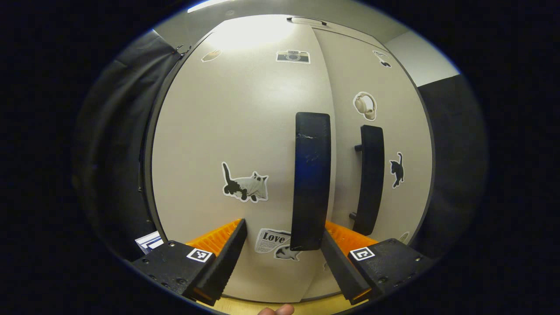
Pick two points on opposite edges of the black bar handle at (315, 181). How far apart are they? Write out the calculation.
True size: about 2.9 cm
Endpoints: (294, 181), (330, 182)
Size in pixels = sqrt((330 - 294)^2 + (182 - 181)^2) = 36 px
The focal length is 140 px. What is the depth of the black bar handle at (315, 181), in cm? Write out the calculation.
Distance = focal length * true size / size in pixels = 140 * 2.9 / 36 = 11.3 cm
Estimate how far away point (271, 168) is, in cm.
14.7
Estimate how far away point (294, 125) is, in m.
0.150
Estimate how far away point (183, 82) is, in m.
0.159
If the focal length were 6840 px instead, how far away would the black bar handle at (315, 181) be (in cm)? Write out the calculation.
Distance = focal length * true size / size in pixels = 6840 * 2.9 / 36 = 551.0 cm
